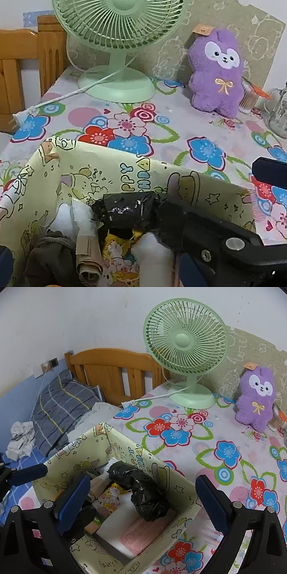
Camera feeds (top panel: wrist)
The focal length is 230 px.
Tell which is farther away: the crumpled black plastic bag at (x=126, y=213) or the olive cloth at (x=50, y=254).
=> crumpled black plastic bag
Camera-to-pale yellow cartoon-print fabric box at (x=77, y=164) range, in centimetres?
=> 20.5
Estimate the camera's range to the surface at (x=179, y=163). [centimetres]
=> 36.2
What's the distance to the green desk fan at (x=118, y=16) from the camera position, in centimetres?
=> 32.6
